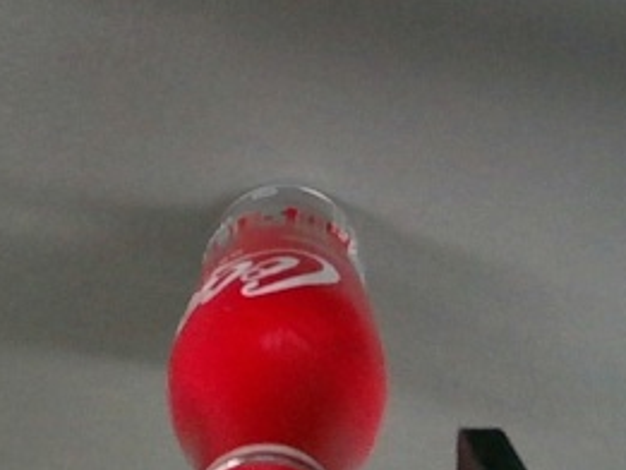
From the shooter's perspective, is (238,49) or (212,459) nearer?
(212,459)

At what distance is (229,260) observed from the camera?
235 millimetres

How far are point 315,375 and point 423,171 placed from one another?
14.3 cm

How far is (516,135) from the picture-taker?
315mm

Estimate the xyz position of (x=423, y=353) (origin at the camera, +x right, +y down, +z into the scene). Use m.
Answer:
(0.038, 0.041, 0.334)

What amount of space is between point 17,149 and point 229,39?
0.270 feet

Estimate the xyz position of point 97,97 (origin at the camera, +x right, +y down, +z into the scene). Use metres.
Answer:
(-0.073, -0.047, 0.307)

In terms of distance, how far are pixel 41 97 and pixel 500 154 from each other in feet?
0.51

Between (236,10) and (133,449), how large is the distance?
162 mm

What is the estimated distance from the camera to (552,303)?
1.084 ft

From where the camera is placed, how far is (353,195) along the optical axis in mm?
319

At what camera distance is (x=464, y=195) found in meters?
0.32

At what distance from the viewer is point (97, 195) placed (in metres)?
0.32

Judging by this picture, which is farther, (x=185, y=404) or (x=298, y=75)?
(x=298, y=75)

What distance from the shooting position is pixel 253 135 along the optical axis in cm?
31.2

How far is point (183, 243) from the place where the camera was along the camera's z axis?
320mm

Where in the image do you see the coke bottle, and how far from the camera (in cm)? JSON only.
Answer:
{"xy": [277, 466], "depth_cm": 15.5}
